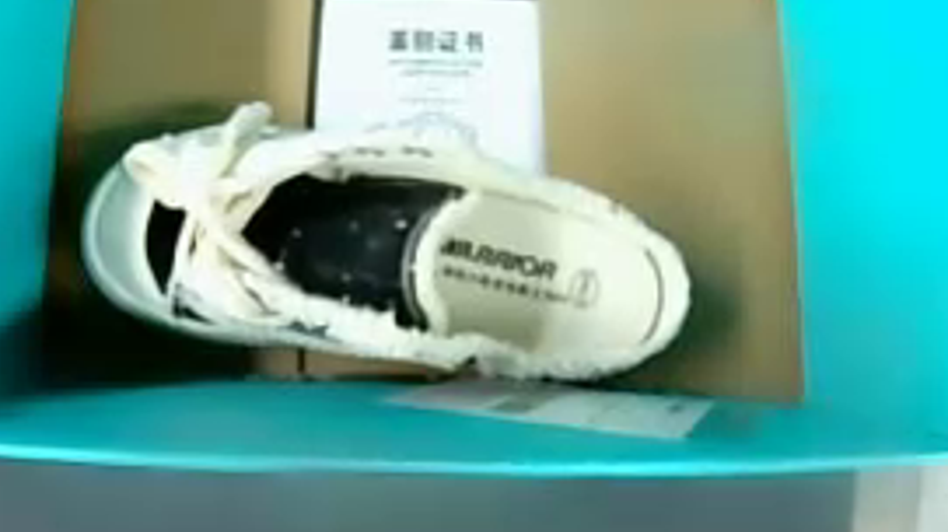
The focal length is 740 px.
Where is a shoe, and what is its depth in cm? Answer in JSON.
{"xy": [383, 243], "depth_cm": 26.6}
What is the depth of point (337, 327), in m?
0.239
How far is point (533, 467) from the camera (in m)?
0.192
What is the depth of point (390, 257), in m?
0.262
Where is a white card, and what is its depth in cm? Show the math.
Position in the image: (428, 61)
Edges: (316, 82), (540, 82)
Span in pixels = 540 - 316 = 224 px
Actual span ~ 11.1 cm
Distance from the camera = focal length * actual span / span in pixels = 740 * 11.1 / 224 = 36.7 cm
